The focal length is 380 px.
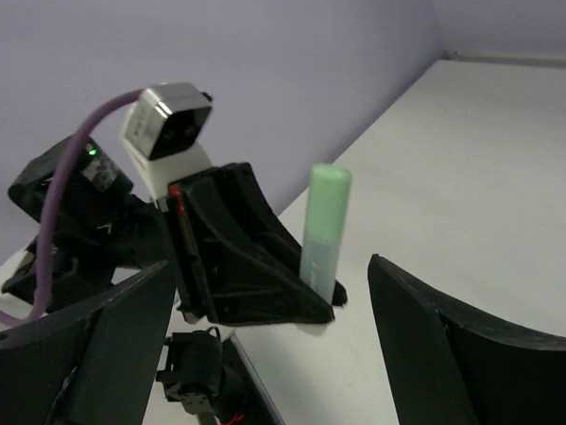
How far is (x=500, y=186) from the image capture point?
0.53m

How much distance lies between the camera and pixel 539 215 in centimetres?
47.0

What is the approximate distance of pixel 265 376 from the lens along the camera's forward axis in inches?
21.38

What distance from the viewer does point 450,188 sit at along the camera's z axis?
0.58 m

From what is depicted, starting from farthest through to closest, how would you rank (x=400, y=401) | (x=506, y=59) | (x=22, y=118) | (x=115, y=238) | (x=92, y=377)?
(x=506, y=59)
(x=22, y=118)
(x=115, y=238)
(x=400, y=401)
(x=92, y=377)

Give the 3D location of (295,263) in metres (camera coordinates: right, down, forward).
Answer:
(0.008, 0.033, 0.239)

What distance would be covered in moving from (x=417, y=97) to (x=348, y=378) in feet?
1.89

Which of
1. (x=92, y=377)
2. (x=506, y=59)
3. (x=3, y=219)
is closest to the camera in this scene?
(x=92, y=377)

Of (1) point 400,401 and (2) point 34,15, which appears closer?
(1) point 400,401

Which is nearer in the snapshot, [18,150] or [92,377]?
[92,377]

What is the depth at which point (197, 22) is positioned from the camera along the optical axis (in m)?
0.59

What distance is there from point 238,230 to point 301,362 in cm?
35.6

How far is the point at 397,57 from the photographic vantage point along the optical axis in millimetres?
768

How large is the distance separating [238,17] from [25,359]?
65.1cm

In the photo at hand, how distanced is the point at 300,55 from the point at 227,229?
0.54 m

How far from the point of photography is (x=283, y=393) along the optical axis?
0.51 m

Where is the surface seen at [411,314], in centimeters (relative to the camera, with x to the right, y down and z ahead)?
(3.5, 2.8, 9.9)

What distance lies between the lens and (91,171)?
255mm

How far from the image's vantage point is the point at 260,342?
587 millimetres

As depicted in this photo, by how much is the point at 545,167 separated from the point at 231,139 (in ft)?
1.63

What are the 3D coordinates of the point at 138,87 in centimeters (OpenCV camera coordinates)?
(-22.9, -19.8, 59.2)

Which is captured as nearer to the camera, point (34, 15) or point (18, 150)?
point (34, 15)

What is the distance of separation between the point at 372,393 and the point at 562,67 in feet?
1.96
